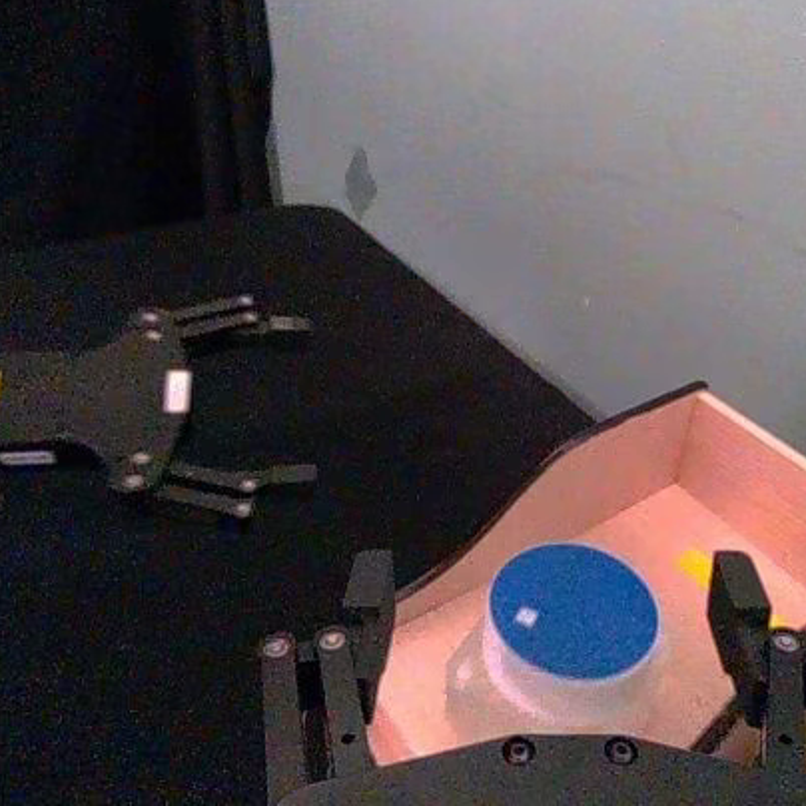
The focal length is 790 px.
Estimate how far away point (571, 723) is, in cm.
22.2
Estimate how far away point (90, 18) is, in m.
0.76
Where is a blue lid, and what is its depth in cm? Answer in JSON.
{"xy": [571, 607], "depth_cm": 23.2}
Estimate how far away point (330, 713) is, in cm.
12.2
